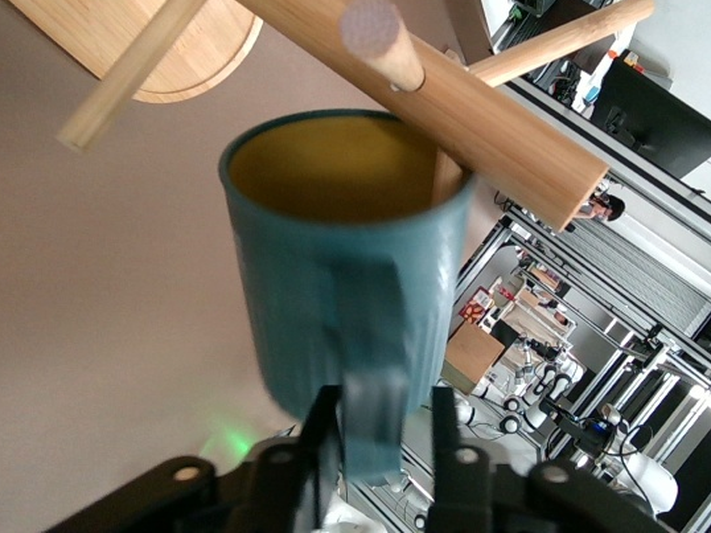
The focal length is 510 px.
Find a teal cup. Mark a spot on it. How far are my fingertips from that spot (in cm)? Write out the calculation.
Where the fingertips would meet: pixel (388, 415), depth ~ 16.4 cm
Teal cup: pixel (350, 258), depth ~ 13.9 cm
Ahead = object depth - fingertip depth = 13.9 - 16.4 = -2.5 cm
Right of the fingertips ~ -0.8 cm
Down from the fingertips ~ -5.2 cm
Distance = sqrt(ahead**2 + right**2 + down**2) = sqrt((-2.5)**2 + (-0.8)**2 + (-5.2)**2) = 5.8 cm
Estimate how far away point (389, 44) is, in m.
0.121
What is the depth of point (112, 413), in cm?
60.1
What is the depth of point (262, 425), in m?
1.165
